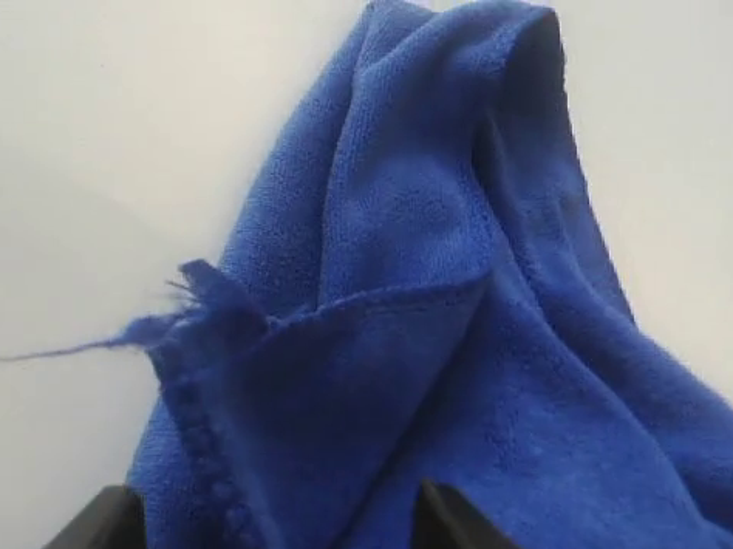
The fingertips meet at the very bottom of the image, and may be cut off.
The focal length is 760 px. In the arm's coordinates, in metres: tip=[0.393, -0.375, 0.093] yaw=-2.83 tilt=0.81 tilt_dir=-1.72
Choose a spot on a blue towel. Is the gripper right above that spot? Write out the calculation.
Blue towel: pixel (410, 317)
Where the gripper would land: (248, 545)
Gap right in the image ≈ 0.045 m
Gap up in the image ≈ 0.053 m
Image right, in the arm's axes = (cos(yaw), sin(yaw)) = (cos(-2.83), sin(-2.83)) = (-0.952, -0.307)
Image up, in the arm's axes = (-sin(yaw), cos(yaw)) = (0.307, -0.952)
Move = gap right × image right + gap up × image up = 0.045 × (-0.952, -0.307) + 0.053 × (0.307, -0.952) = (-0.027, -0.064) m
Goal = tip + move = (0.393, -0.375) + (-0.027, -0.064) = (0.366, -0.439) m
Distance to move = √((-0.027)² + (-0.064)²) = 0.069 m
Lined up (within 0.02 m)? 0.069 ≥ 0.02, so no
